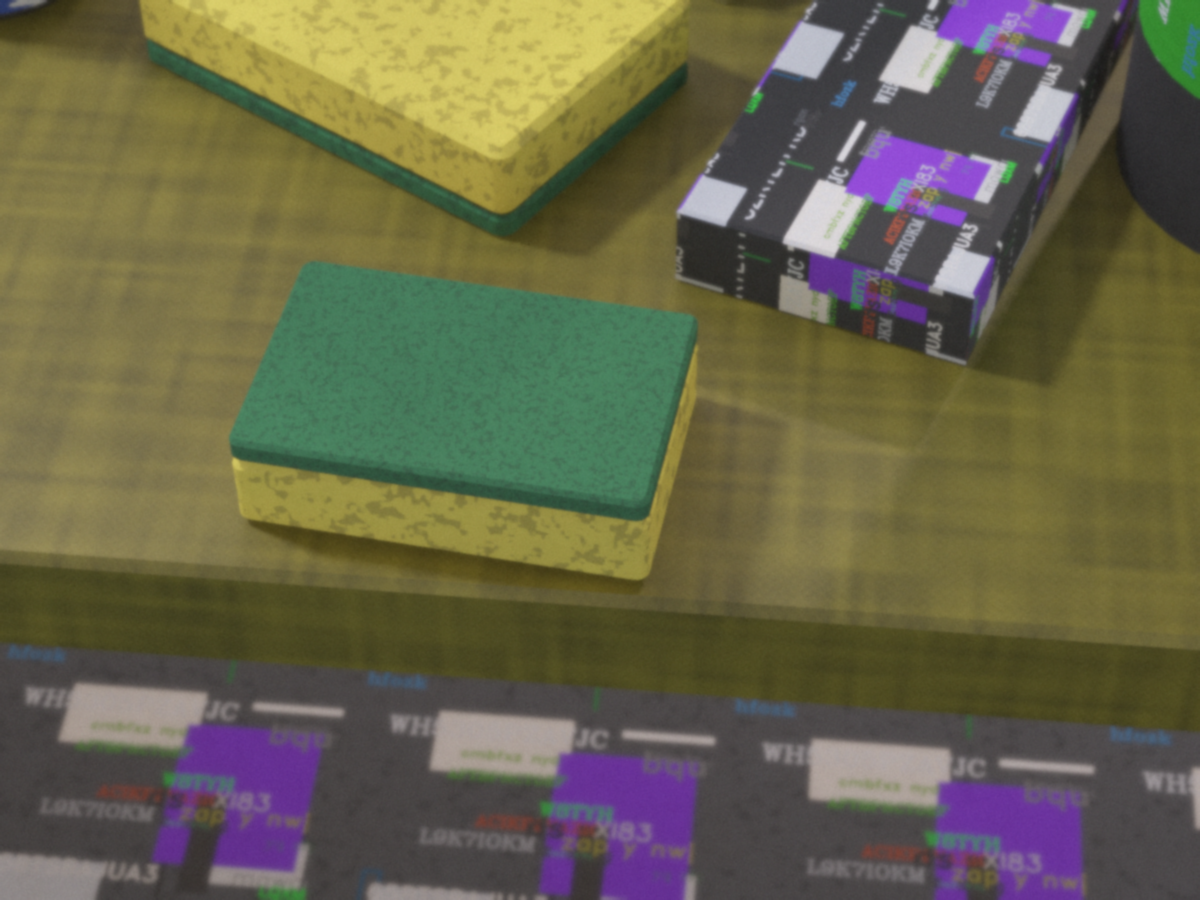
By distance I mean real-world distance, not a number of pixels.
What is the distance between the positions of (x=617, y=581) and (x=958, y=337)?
0.10 m

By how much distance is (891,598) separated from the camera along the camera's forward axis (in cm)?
52.4

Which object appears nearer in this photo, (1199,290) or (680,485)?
(680,485)

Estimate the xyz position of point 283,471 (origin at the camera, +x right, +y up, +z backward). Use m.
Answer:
(-0.063, -0.004, -0.525)

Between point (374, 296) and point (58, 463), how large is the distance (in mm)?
75

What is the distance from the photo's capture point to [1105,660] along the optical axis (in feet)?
1.71

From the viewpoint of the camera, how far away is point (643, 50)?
2.002ft

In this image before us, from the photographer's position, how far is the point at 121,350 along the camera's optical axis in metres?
0.57

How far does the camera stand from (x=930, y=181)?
1.898 ft

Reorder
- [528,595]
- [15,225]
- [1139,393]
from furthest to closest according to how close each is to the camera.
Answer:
[15,225], [1139,393], [528,595]

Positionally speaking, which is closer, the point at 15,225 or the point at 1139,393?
the point at 1139,393

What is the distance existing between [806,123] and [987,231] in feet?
0.17

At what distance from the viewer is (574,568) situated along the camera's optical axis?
1.727 ft

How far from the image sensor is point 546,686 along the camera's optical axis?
142.2 cm

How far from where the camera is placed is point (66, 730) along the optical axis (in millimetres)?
1404

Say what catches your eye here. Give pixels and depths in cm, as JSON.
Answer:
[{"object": "sponge", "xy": [468, 419], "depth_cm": 52.5}]

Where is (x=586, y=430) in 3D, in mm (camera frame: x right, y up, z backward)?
(-3, 4, -523)

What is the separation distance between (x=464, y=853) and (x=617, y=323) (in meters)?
0.84
